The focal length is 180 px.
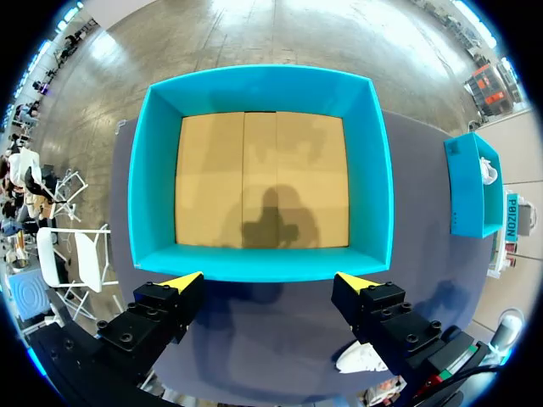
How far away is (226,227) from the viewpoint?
1.109ft

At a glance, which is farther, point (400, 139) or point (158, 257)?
point (400, 139)

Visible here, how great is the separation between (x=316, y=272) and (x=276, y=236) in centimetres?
13.9

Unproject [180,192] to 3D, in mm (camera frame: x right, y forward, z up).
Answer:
(-186, 338, 32)

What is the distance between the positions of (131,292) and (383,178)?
0.616m

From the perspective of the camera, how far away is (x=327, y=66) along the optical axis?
1022 mm

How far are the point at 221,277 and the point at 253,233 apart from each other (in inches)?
5.70

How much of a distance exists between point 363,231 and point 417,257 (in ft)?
0.847

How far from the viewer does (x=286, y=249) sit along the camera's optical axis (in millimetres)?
332

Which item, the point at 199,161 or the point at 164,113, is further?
the point at 199,161

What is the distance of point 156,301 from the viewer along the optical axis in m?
0.061

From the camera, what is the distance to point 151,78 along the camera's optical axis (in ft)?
3.337

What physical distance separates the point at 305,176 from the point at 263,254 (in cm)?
16.6

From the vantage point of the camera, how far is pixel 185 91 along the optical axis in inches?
9.82

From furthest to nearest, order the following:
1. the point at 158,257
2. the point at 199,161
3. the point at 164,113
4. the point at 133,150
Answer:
the point at 199,161 → the point at 164,113 → the point at 158,257 → the point at 133,150

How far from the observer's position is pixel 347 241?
1.113 ft

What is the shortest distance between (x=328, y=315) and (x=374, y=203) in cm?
27.4

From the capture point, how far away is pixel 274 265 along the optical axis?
243 millimetres

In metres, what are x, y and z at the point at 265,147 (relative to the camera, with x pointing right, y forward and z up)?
(-0.010, 0.338, 0.119)

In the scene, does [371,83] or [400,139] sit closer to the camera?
[371,83]

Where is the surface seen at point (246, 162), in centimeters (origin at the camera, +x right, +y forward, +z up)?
(-4.6, 33.8, 8.8)

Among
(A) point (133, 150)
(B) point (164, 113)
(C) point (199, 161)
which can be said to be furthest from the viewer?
(C) point (199, 161)

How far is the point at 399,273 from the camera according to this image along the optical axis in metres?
0.345
